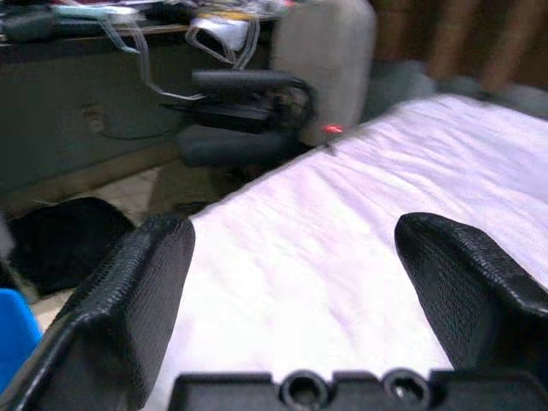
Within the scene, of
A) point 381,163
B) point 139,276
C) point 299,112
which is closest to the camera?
point 139,276

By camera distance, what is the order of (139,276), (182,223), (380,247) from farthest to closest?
(380,247)
(182,223)
(139,276)

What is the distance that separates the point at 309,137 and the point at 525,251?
531mm

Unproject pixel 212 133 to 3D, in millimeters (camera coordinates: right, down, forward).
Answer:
(-160, -179, 908)

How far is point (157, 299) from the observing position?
73 millimetres

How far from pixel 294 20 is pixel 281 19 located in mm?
76

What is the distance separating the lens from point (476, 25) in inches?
33.45

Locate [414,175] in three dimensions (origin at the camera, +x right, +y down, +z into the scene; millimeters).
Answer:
(239, -45, 590)

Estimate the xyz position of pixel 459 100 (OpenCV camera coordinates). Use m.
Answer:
(0.483, -0.263, 0.903)

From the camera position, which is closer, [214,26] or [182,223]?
[182,223]

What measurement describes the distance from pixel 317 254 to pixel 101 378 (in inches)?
15.46

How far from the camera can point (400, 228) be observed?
0.336 feet

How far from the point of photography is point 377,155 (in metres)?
0.674

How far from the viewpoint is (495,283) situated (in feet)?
0.209

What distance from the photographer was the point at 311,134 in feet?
2.802

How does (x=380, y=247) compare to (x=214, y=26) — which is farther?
(x=214, y=26)

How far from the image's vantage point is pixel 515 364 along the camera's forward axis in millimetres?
61

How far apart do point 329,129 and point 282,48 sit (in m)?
0.311

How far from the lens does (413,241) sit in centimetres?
9.3

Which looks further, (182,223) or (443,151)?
(443,151)

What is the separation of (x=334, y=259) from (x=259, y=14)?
2.744 ft

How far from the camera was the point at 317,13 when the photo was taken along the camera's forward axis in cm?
82.3
